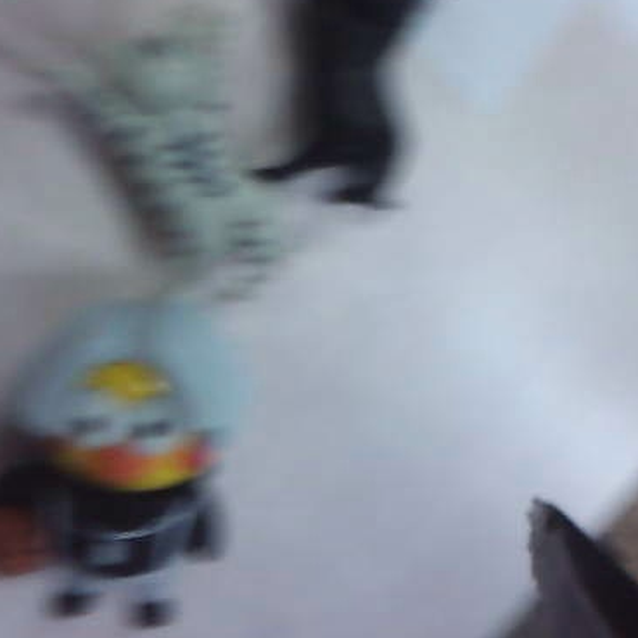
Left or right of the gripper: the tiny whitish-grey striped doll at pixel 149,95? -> left
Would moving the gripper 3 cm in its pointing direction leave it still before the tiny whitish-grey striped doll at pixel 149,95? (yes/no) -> Yes.
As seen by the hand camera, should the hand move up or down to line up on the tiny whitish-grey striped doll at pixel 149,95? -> up
